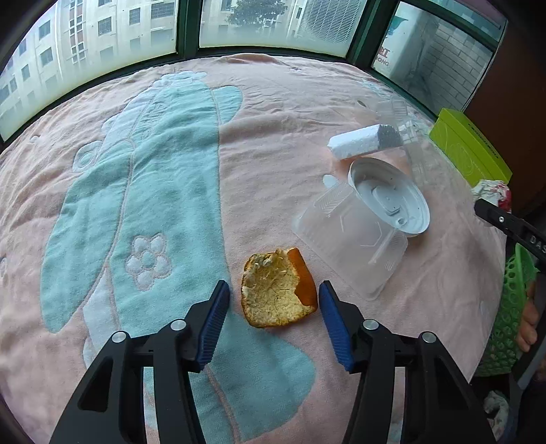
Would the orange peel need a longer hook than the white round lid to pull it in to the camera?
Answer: no
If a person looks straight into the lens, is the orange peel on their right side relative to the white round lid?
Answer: yes
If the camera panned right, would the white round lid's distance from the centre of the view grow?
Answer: no
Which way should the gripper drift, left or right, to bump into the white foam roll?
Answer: right
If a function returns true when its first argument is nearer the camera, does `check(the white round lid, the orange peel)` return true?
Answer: no
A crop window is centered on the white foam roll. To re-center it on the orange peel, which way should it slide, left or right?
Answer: left
